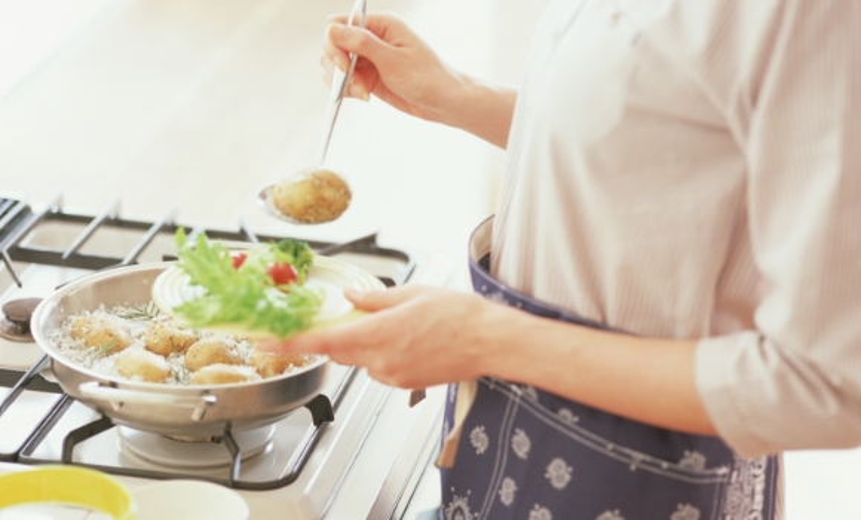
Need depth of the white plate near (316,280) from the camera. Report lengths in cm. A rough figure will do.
About 159 cm.

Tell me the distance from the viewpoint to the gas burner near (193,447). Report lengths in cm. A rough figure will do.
About 154 cm.

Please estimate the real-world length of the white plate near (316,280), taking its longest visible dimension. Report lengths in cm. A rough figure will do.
About 21 cm.

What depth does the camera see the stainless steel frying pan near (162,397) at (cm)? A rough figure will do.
About 143 cm.

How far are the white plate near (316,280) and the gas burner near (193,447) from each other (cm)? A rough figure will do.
About 19 cm.

